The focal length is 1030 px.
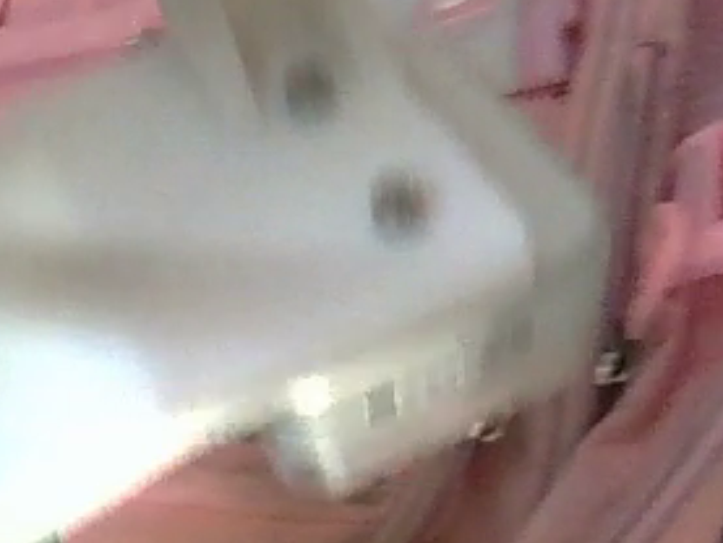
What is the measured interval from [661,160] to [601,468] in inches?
2.67

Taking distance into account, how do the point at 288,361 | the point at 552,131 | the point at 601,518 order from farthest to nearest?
1. the point at 552,131
2. the point at 601,518
3. the point at 288,361

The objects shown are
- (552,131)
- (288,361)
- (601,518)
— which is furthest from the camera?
(552,131)

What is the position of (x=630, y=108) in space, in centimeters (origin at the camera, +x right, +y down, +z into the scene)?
(5.8, -3.5, 24.1)

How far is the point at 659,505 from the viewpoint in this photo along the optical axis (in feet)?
0.656

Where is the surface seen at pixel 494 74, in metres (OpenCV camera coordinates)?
(0.031, -0.048, 0.263)

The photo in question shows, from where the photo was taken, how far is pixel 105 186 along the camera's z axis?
113 millimetres

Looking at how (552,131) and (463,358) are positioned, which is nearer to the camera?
(463,358)

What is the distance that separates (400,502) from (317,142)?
117 mm

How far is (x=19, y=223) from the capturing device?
11.3 centimetres

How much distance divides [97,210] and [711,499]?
0.139 meters

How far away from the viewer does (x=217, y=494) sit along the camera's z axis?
0.224 m

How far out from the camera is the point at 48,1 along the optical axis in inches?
14.91

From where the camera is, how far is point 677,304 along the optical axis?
22.1 cm

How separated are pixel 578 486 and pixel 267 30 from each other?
0.432 ft

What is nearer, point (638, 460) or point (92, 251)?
point (92, 251)

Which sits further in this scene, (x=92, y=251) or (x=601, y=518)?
(x=601, y=518)

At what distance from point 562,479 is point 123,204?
0.132 m

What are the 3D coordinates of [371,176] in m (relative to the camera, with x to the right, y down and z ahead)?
(0.001, -0.010, 0.110)

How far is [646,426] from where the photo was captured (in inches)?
8.55

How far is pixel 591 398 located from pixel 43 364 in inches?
5.92

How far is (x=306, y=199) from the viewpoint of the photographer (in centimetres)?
10.9

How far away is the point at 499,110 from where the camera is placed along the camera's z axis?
117 millimetres
